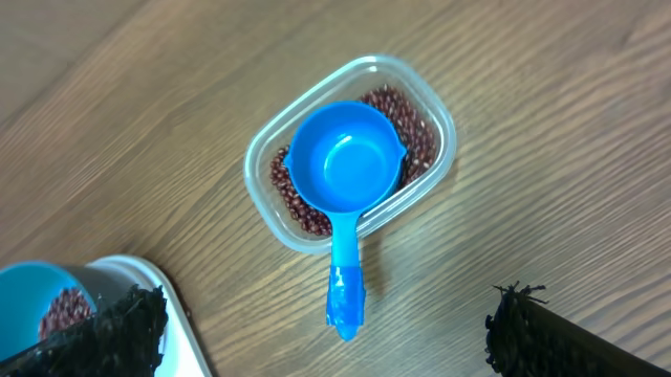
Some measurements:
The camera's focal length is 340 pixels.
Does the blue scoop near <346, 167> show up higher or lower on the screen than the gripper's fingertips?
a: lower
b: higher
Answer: b
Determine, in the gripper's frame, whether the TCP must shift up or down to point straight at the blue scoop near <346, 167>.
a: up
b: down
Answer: b
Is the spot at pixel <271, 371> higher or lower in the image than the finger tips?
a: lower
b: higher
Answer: a
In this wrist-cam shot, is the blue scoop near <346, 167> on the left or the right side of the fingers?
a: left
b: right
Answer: b
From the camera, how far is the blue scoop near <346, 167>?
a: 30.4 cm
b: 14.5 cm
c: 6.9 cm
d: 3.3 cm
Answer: a
